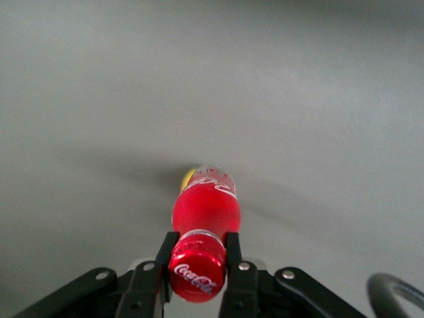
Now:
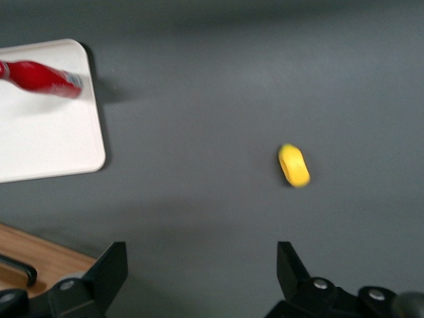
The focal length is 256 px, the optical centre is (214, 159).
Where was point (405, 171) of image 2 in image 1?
[350, 263]
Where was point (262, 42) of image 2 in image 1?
[224, 29]
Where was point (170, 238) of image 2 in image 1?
[37, 234]
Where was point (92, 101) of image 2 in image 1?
out of view
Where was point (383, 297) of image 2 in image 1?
on the gripper
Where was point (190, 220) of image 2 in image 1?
[67, 222]
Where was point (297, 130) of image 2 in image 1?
[230, 162]
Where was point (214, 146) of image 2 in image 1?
[121, 144]
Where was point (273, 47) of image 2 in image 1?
[235, 41]
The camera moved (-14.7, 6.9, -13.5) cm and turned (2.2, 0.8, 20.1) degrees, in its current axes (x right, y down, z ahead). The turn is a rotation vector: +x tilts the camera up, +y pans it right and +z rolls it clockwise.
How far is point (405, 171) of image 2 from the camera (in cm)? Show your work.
Match in image 1: (350, 263)
Lens distortion: small
With the camera's turn undone = (350, 263) rotated by (-2.2, -0.8, -20.1) degrees = (376, 220)
Shift in y = 220 - 171 = 49 px
Pixels from centre = 220 - 159 = 61 px
Depth = (focal length × move down - pixels from centre × move ahead) / shift = (256 × 6.9 - 61 × (-13.5)) / 49 = (1766.4 - (-823.5)) / 49 = 2589.9 / 49 = 52.9 cm
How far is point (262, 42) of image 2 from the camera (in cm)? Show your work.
Match in image 1: (224, 29)
Lens distortion: small
With the camera's turn undone = (224, 29) rotated by (-2.2, -0.8, -20.1) degrees = (178, 46)
Shift in x = 178 - 262 = -84 px
Pixels from centre = 178 - 214 = -36 px
Depth = (focal length × move right - pixels from centre × move ahead) / shift = (256 × (-14.7) - (-36) × (-13.5)) / (-84) = (-3763.2 - 486) / (-84) = -4249.2 / (-84) = 50.6 cm
